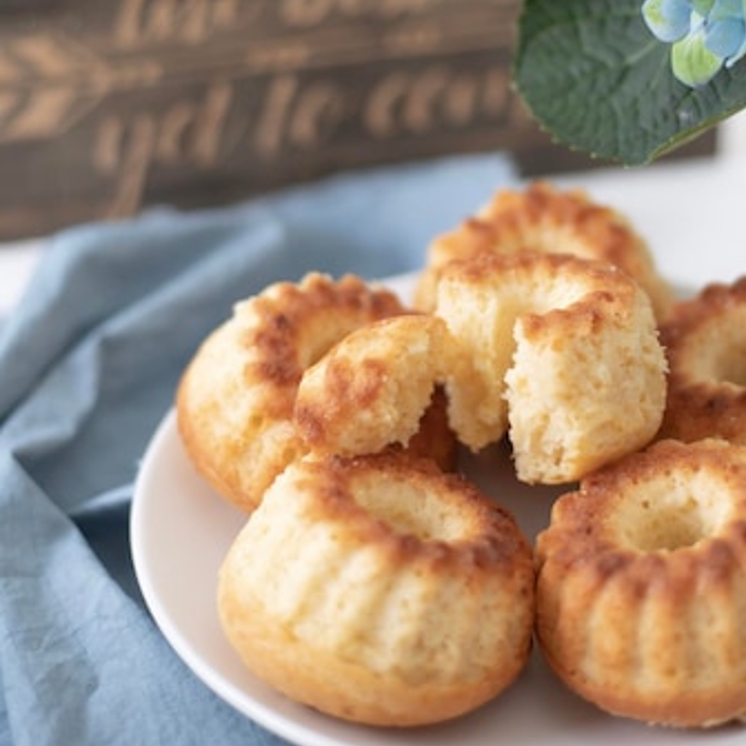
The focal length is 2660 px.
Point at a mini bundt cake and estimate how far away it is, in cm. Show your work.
Position in the image: (378, 591)
Endpoints: (223, 562), (531, 620)
Size in pixels = sqrt((531 - 223)**2 + (620 - 562)**2) = 313 px
Actual size ~ 7.9 cm
Distance from the camera = focal length * actual size / size in pixels = 2660 * 7.9 / 313 = 67.1 cm
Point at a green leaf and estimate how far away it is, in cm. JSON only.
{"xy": [618, 61], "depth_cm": 79.4}
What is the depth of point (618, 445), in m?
0.71
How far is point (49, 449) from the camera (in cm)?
84.0
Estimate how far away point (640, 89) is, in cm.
78.2
